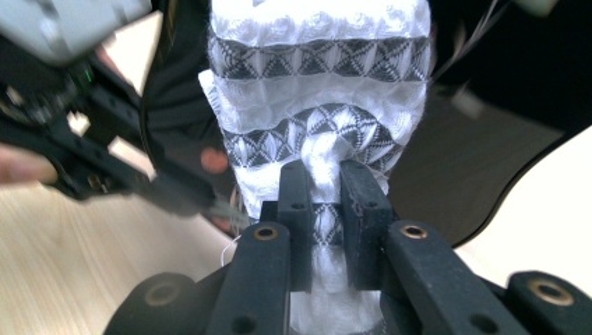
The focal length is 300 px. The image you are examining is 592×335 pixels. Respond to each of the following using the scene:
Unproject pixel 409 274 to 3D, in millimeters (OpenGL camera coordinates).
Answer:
(23, -21, -60)

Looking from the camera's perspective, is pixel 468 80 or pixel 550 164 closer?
pixel 468 80

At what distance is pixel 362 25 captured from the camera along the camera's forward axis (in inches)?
3.40

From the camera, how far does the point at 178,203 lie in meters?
0.18

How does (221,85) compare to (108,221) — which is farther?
(108,221)

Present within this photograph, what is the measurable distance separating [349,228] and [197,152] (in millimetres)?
106

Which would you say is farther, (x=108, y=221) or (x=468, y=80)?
(x=108, y=221)

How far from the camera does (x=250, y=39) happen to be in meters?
0.09

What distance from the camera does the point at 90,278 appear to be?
9.47 inches

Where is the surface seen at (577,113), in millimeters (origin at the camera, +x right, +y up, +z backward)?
(114, 22, -122)

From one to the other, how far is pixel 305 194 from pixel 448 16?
67 millimetres

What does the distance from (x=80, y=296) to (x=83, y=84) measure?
17.1cm

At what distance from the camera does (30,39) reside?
0.347 ft

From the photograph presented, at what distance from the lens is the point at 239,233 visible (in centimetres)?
22.1

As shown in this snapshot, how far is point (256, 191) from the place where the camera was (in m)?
0.10

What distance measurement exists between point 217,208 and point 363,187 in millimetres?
137

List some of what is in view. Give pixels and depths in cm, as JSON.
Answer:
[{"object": "white cloth", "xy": [317, 105], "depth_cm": 10.1}]

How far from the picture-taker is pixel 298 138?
0.10 metres
